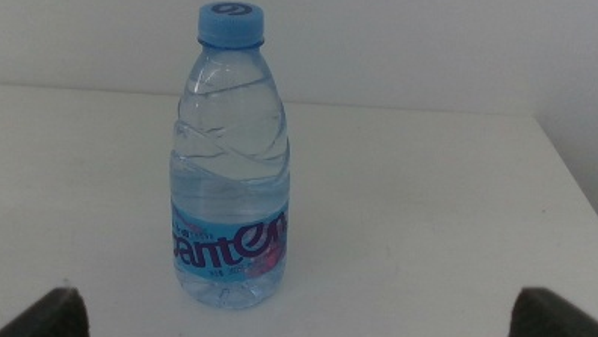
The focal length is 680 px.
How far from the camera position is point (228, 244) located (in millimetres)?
355

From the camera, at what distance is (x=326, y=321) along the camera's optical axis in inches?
15.04

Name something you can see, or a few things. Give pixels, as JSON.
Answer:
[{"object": "water bottle", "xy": [230, 165]}]

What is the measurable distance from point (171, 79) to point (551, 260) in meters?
0.367

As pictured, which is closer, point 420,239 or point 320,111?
point 420,239

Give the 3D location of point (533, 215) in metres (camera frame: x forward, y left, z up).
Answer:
(0.503, -0.167, -0.033)

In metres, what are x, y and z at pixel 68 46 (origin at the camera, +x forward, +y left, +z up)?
(0.622, 0.214, 0.114)

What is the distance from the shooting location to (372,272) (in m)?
0.426

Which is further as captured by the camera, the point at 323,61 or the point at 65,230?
the point at 323,61

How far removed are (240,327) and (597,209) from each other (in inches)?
18.27

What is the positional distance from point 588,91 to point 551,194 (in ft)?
0.511

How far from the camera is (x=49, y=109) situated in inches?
23.70

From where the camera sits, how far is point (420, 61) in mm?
628

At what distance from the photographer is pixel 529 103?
2.123ft

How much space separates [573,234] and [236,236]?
0.254 meters

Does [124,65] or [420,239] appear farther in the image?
[124,65]

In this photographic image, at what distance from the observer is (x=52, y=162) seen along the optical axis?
1.696 ft

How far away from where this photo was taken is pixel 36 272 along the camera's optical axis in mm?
397
